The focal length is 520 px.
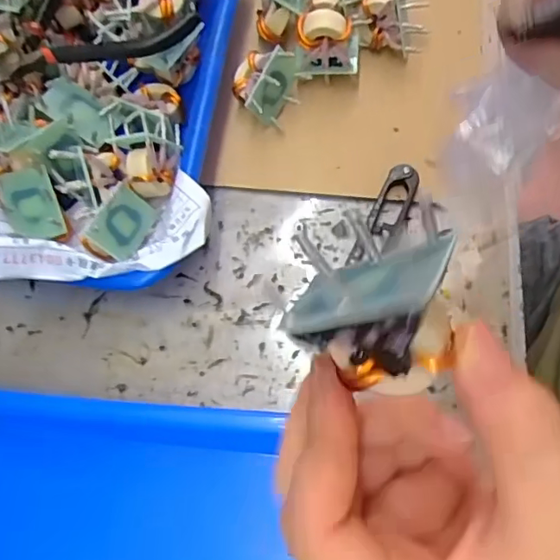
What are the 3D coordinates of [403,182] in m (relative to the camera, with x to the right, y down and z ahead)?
(0.075, -0.057, 0.318)

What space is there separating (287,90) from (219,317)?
0.498ft

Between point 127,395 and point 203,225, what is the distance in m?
0.104

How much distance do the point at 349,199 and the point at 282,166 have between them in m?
0.046

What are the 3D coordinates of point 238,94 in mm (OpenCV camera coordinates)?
(-23, -112, 343)

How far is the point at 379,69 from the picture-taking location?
35.3 cm

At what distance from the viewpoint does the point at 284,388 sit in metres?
0.290

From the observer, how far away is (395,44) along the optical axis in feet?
1.139

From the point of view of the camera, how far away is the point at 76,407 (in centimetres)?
26.6

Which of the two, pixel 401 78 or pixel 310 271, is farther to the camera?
pixel 401 78

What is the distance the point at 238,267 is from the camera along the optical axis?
1.045 feet

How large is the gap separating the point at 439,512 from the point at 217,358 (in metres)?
0.177

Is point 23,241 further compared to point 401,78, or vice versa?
point 401,78

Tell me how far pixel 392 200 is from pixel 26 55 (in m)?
0.217

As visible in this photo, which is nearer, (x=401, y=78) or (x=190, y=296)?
(x=190, y=296)

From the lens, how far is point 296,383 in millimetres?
290

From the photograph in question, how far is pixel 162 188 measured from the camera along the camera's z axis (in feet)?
1.042

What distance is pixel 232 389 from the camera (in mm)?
293

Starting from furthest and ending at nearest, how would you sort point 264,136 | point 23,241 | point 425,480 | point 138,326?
point 264,136 → point 138,326 → point 23,241 → point 425,480

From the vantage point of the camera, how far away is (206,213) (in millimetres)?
295

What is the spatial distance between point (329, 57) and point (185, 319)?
0.596 feet

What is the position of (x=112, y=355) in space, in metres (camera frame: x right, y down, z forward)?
(-0.094, 0.044, 0.306)

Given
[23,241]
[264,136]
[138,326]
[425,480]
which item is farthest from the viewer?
[264,136]
